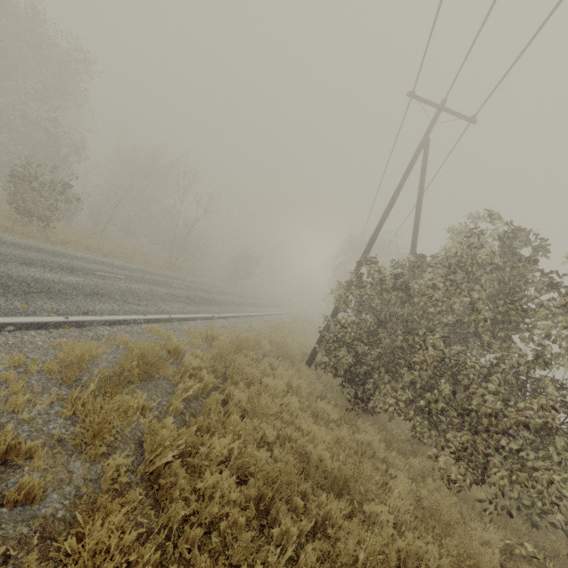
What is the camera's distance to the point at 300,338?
16.7 meters

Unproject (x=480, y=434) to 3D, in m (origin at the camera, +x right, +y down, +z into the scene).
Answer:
(3.40, 2.61, 4.94)

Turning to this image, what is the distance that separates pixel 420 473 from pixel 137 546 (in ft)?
20.5

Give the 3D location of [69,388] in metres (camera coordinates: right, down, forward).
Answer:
(-3.14, 1.52, 4.17)

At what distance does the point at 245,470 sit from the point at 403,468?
3.68m

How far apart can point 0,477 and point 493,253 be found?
7998mm

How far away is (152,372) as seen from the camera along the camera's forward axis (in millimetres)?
5287

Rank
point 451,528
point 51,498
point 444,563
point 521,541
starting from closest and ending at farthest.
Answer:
point 51,498 → point 444,563 → point 451,528 → point 521,541

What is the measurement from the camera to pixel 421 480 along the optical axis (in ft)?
19.1

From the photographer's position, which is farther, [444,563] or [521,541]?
[521,541]

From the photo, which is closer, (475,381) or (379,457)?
(475,381)

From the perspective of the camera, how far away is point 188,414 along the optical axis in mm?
4908

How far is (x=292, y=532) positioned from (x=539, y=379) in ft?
16.2

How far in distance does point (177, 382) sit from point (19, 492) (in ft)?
10.7

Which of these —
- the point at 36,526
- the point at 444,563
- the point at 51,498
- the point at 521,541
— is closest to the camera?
the point at 36,526

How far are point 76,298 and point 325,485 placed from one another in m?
7.18

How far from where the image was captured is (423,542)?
3727mm

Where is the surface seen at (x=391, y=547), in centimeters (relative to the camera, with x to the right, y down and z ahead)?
(134, 330, 358)

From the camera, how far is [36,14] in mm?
19092

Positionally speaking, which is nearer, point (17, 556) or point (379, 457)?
point (17, 556)

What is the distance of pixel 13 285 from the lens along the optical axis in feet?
20.7
